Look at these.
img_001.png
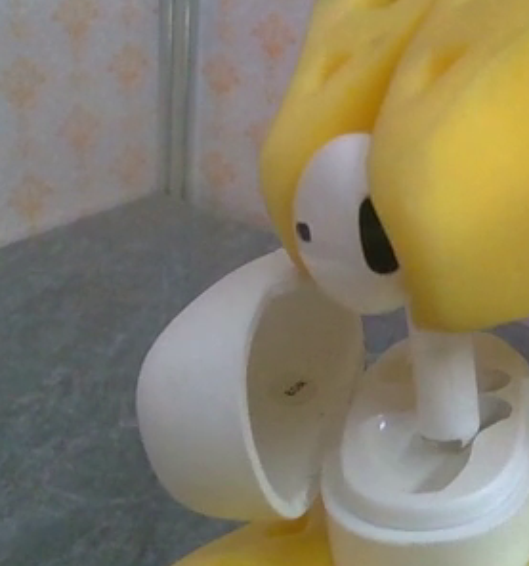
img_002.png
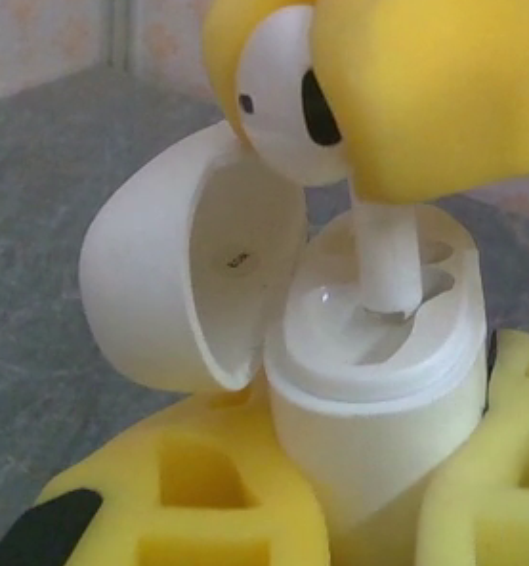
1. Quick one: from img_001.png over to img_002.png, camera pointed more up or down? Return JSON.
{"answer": "down"}
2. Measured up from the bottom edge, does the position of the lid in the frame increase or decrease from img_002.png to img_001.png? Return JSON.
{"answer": "decrease"}
